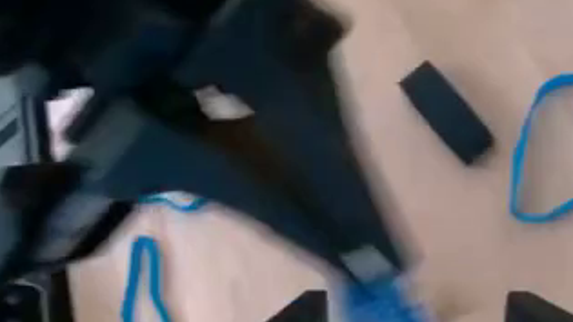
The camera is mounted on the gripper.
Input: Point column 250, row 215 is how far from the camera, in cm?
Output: 15.9
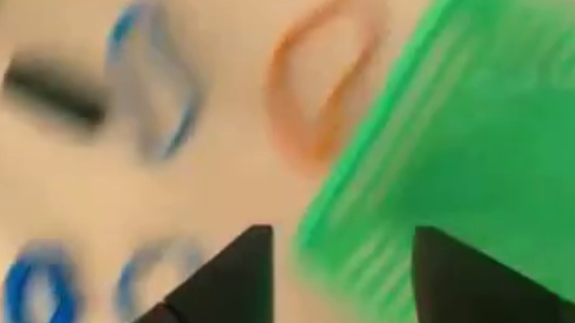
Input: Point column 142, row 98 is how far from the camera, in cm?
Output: 28.9
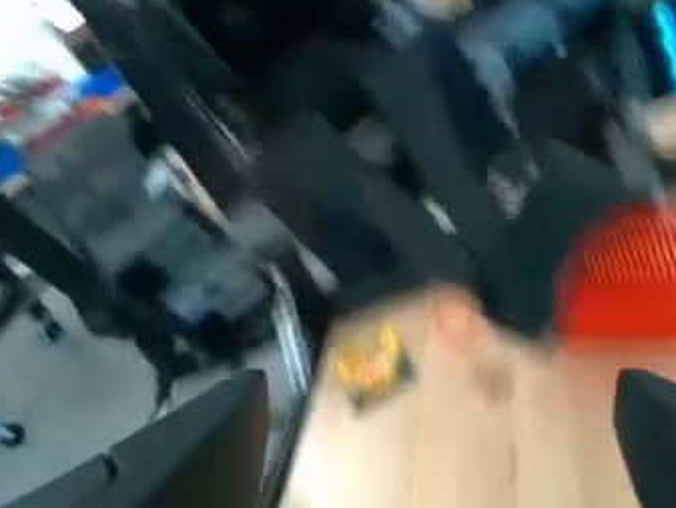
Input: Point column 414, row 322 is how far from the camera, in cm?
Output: 72.1
